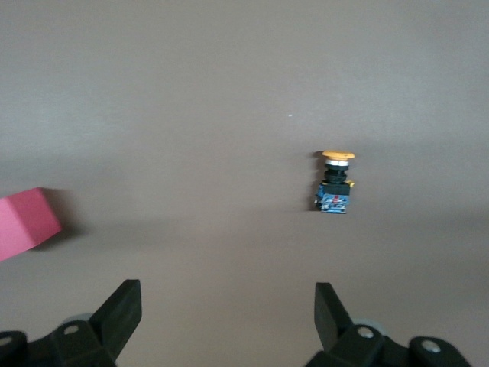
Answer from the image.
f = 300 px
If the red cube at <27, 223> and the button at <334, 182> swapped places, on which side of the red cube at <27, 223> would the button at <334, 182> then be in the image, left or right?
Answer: Left
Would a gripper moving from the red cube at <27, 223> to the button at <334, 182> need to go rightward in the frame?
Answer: Yes
